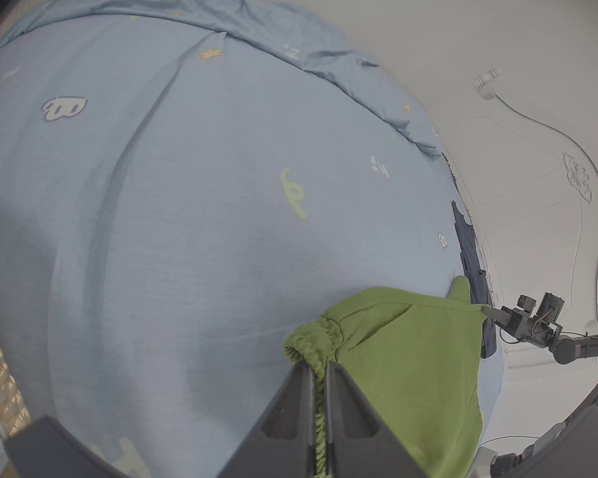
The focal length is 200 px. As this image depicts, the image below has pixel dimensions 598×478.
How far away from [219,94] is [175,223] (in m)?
0.157

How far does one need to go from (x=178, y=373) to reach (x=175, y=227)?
85 millimetres

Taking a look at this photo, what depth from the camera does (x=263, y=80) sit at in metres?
0.233

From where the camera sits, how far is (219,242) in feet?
0.417

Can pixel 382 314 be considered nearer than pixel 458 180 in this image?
Yes

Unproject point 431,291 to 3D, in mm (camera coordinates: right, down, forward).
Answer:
(205, 78, 260)

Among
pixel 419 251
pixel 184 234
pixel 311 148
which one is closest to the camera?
pixel 184 234

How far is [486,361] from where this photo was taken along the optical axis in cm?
33.7

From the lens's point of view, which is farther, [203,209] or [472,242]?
[472,242]

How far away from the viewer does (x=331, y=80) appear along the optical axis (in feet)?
1.168

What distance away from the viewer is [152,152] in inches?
4.85

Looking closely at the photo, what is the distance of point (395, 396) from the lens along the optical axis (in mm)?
135

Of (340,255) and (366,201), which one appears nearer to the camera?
(340,255)

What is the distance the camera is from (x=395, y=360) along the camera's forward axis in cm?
15.2

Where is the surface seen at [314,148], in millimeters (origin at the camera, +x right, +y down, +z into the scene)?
(16, -107, 225)

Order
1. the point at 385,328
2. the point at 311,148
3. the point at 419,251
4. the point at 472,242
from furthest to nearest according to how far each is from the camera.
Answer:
the point at 472,242
the point at 419,251
the point at 311,148
the point at 385,328

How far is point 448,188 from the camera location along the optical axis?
63.1 centimetres

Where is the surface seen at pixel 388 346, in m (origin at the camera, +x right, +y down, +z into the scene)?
(0.082, 0.099, 0.155)

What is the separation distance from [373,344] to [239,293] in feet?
0.391

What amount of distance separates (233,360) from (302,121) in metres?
0.264

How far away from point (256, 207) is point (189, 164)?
6.1 centimetres

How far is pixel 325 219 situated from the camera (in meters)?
0.188

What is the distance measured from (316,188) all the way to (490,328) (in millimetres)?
629
